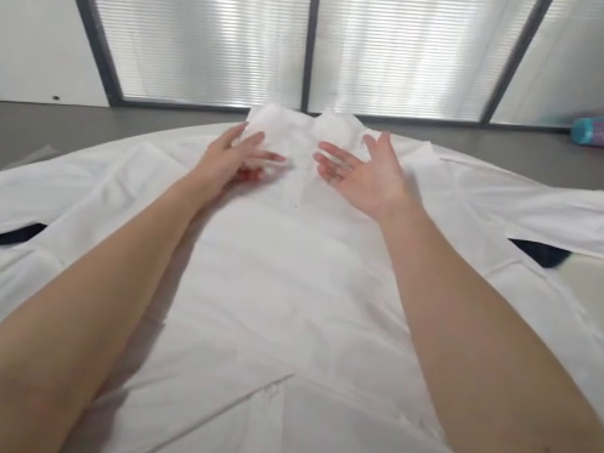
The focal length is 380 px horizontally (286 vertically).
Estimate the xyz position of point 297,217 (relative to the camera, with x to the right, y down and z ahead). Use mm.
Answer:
(-5, -15, 437)

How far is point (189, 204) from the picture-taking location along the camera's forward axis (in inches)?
15.93

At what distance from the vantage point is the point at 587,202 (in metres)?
0.48

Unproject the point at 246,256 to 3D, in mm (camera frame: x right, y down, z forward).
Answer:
(-54, 35, 395)

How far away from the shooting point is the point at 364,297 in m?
0.37

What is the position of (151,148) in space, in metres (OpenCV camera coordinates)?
(-0.207, -0.140, 0.514)

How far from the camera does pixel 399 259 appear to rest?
38.1cm

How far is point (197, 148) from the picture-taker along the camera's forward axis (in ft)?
1.71

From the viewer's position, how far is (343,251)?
405 millimetres

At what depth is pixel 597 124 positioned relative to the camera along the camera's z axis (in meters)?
2.00

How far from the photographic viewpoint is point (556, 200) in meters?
0.47

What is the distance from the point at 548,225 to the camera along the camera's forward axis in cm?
44.4
